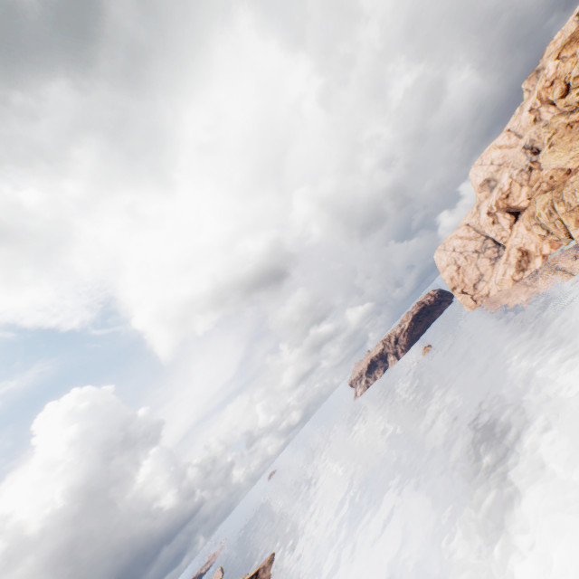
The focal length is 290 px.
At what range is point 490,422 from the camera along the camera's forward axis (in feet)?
179

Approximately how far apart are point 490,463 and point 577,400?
1589cm

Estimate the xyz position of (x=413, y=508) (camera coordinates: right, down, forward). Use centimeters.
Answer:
(2358, 4158, 5488)

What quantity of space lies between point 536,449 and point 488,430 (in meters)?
12.8

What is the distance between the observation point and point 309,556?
257 feet

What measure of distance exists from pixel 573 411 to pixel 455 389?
40.2 metres

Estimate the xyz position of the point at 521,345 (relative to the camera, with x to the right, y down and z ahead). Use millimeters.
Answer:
(53254, 12768, 66438)

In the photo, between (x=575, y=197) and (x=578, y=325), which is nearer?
(x=578, y=325)

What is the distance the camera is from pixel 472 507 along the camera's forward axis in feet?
141

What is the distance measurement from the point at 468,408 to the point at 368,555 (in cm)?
3636

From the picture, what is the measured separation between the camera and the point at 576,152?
254 ft

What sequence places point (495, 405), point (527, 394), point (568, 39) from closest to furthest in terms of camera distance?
point (527, 394)
point (495, 405)
point (568, 39)

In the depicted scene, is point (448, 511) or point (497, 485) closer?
point (497, 485)

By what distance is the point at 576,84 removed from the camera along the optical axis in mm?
65500

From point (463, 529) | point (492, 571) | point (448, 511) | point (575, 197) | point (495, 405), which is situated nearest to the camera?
point (492, 571)

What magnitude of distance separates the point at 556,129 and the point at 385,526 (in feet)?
346

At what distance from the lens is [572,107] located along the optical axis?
230 ft

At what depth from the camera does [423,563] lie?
141ft

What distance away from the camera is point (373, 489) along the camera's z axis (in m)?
75.8

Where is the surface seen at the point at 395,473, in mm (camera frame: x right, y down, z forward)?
(26369, 45668, 71812)

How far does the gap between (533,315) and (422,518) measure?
55.2m

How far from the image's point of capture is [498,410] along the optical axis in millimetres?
55250
